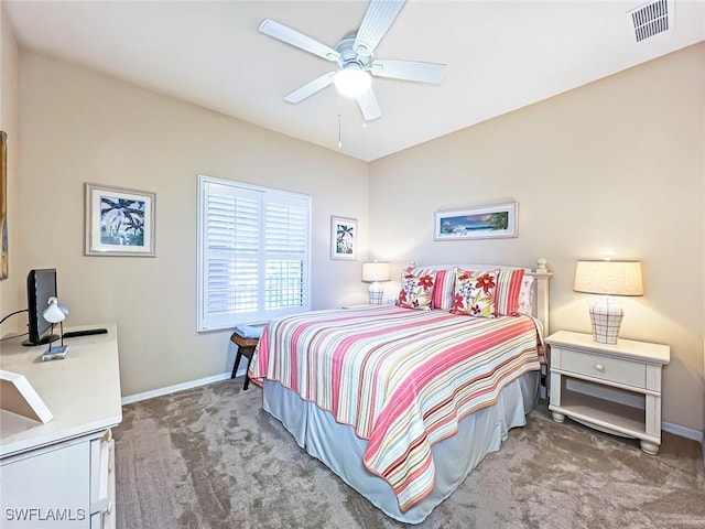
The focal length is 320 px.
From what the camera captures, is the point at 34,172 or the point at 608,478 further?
the point at 34,172

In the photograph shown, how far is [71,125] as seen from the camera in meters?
2.52

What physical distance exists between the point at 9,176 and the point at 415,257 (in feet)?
12.4

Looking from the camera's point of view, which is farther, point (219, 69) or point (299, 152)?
point (299, 152)

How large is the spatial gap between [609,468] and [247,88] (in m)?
3.89

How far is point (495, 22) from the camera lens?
6.65 feet

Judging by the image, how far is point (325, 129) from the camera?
12.1 ft

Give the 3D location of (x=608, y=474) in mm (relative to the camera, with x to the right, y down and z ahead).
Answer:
(1537, 1259, 1906)

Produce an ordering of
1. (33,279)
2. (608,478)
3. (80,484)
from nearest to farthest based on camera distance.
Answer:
(80,484)
(33,279)
(608,478)

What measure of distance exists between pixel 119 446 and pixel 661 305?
4.01 meters

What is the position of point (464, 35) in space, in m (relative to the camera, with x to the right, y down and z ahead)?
(0.76, -1.54, 2.15)

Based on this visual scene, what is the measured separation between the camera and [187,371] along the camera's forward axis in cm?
312

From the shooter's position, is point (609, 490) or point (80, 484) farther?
point (609, 490)

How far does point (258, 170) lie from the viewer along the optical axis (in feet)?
11.8

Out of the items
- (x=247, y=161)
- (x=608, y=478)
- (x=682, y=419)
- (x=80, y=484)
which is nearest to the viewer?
(x=80, y=484)

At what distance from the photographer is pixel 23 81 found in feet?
7.65

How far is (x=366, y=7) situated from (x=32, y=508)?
8.50 feet

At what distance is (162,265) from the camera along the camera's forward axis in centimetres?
297

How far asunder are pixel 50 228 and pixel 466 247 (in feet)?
12.6

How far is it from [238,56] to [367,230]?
2863mm

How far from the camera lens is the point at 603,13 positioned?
1.97 m

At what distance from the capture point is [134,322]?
2.81 meters

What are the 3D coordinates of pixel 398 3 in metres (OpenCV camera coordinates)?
(0.22, -1.27, 1.55)
